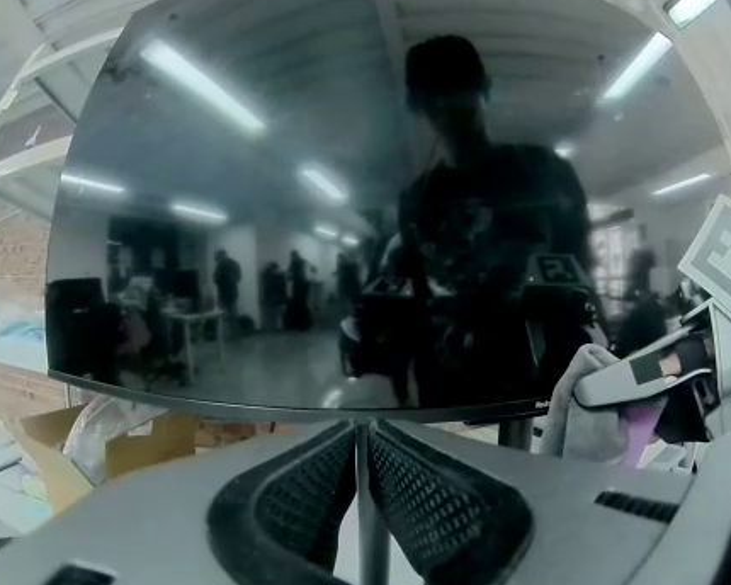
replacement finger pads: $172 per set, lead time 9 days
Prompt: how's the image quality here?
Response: Soft and slightly blurry, with wide-angle distortion.

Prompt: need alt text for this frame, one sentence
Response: A wrist-camera view of a dark, glossy screen reflecting a person in a cap and a room with ceiling lights.

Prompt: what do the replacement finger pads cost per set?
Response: The replacement finger pads cost $172 per set.

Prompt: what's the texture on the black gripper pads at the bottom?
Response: They have a grid-like texture of small raised or recessed cells.

Prompt: Give me the depth of the TV screen @ (328,170). [cm] Leave out the unit.
Response: 20.1

